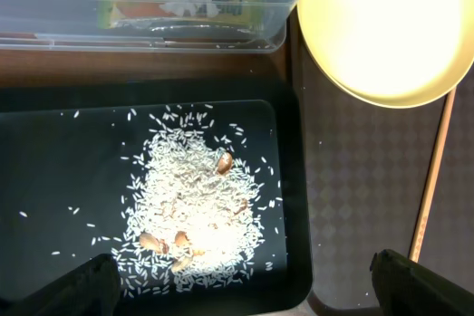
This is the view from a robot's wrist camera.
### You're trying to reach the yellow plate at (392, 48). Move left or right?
right

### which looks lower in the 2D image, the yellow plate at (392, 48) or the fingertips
the fingertips

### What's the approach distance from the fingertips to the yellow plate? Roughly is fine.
238 millimetres

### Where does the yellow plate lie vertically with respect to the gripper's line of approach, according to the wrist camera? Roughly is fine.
up by 47 millimetres

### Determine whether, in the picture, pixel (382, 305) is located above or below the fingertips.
below

